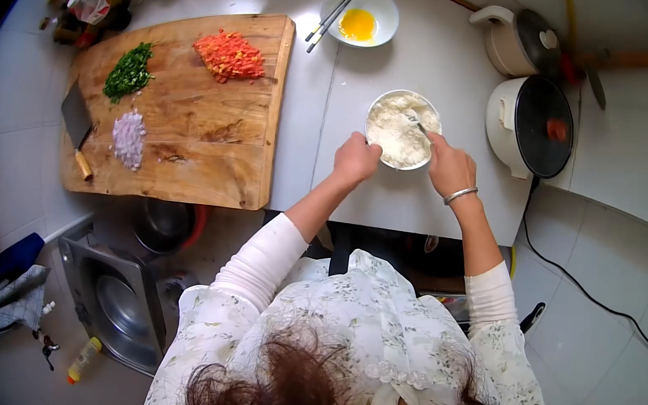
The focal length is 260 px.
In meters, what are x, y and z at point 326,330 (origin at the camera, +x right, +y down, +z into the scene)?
(0.001, 0.110, 0.203)

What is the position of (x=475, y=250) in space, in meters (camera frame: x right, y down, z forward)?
(0.216, 0.066, 0.316)

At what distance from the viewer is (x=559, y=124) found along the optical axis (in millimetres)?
349

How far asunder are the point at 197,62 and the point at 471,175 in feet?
1.800

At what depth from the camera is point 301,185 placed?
53.6 centimetres

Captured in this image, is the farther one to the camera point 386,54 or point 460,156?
point 386,54

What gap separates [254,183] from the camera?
49.1cm

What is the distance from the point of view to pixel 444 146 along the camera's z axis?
362 mm

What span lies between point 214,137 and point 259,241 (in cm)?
26.0

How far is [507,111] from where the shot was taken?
1.269ft

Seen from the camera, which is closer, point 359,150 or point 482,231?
point 482,231

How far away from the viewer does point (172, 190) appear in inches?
19.15

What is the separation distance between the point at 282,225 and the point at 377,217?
0.266 metres

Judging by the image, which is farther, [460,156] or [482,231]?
[460,156]

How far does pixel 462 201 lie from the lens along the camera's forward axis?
0.339 metres

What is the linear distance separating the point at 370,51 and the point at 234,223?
1.086 m

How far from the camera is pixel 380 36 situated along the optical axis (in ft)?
1.365

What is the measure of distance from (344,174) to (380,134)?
13.7 centimetres

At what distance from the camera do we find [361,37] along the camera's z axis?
43.3 cm

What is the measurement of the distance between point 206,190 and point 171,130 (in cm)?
15.4

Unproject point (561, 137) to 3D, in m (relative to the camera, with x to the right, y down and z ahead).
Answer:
(0.493, -0.152, 0.353)
